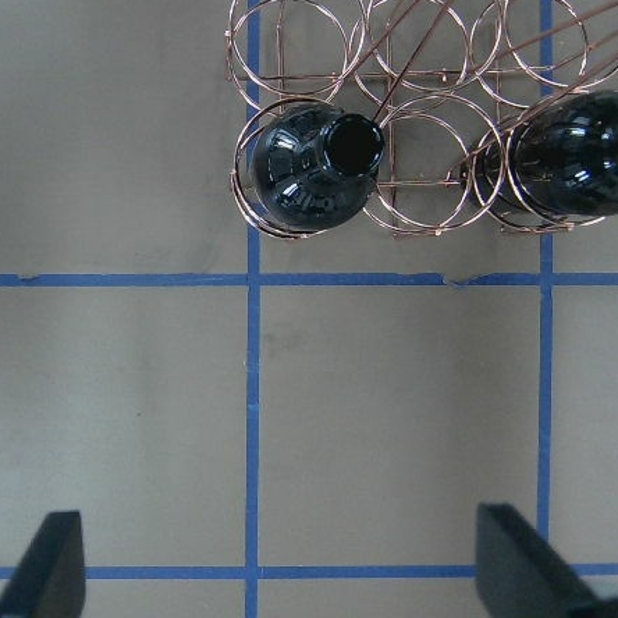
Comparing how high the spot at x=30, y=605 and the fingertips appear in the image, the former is lower.
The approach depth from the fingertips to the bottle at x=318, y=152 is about 12.2 cm.
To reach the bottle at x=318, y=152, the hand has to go right.
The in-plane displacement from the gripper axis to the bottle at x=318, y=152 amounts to 2.6 cm to the right and 10.4 cm up.
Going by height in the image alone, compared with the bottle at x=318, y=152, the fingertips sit lower.
